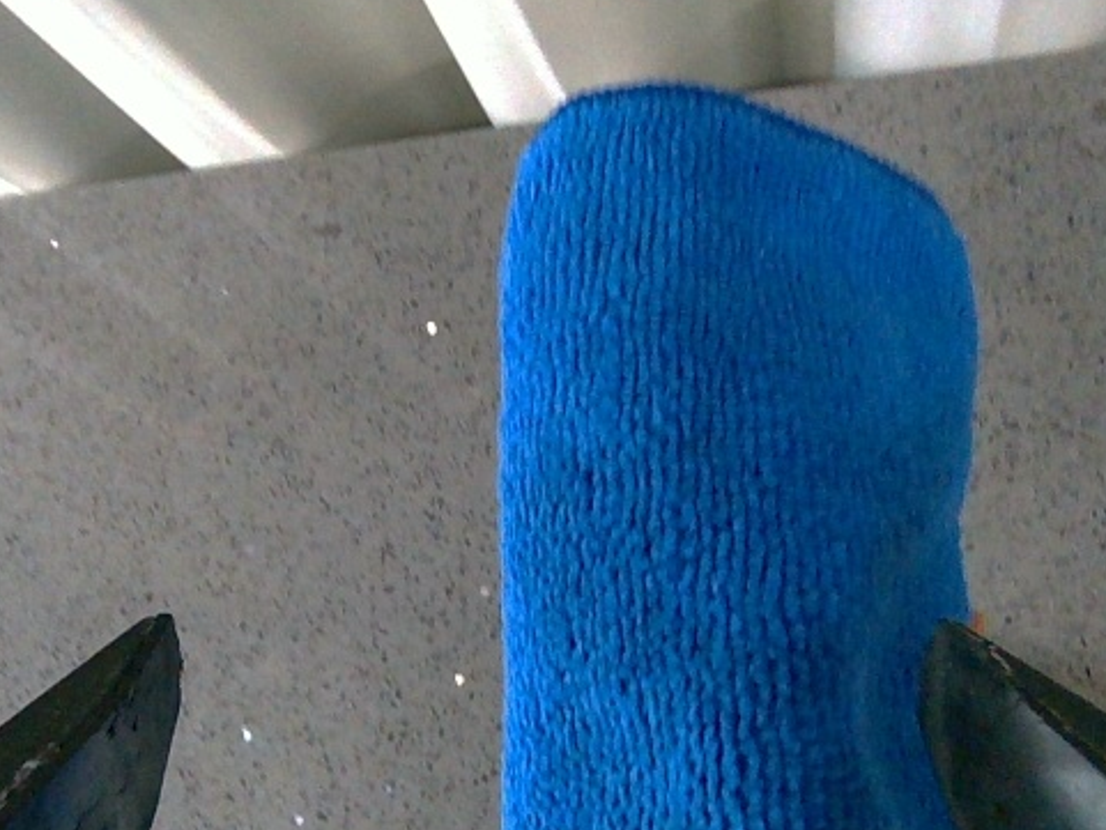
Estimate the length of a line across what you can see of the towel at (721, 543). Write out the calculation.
True span ≈ 6.2 cm
Edge pixels: (502, 543), (957, 543)
Apparent span = 957 - 502 = 455 px
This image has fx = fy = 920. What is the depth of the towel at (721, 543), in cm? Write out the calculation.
Distance = focal length * true span / apparent span = 920 * 6.2 / 455 = 12.5 cm
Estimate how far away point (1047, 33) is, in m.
0.29
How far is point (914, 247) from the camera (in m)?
0.14
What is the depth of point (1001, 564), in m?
0.25
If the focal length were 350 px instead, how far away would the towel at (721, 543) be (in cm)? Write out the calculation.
Distance = focal length * true span / apparent span = 350 * 6.2 / 455 = 4.8 cm
